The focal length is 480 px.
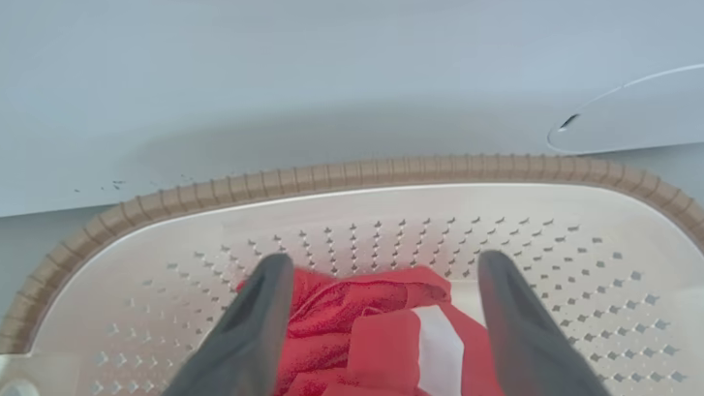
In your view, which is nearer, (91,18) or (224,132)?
(91,18)

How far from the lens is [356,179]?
0.701ft

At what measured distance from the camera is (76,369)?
7.65 inches

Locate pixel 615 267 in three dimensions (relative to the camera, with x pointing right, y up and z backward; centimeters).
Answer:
(14.4, -3.8, -24.7)

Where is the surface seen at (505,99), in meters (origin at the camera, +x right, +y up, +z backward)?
(0.079, 0.051, -0.244)

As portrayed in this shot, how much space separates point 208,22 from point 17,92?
98mm

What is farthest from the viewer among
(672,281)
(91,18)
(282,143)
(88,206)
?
(88,206)

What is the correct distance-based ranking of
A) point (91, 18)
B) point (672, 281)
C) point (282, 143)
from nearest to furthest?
point (91, 18), point (672, 281), point (282, 143)

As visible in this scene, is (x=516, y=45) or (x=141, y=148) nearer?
(x=516, y=45)

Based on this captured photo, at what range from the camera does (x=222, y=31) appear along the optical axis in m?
0.19

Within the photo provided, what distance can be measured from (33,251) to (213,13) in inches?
10.77

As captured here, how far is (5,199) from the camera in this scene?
32.7 centimetres

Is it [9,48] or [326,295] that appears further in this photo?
[326,295]

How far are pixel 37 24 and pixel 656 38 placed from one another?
0.24 m

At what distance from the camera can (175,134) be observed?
25.7 cm

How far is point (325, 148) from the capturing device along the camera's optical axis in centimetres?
28.3

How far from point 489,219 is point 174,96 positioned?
161 millimetres

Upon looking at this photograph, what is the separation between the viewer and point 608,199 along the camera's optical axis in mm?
211

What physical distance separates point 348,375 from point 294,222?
3.18 inches

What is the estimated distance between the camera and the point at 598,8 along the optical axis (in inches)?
7.16

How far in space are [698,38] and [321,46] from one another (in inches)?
6.58

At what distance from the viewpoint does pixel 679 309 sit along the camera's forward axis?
221 mm

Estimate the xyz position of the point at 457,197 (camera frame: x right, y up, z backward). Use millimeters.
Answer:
(49, 1, -222)
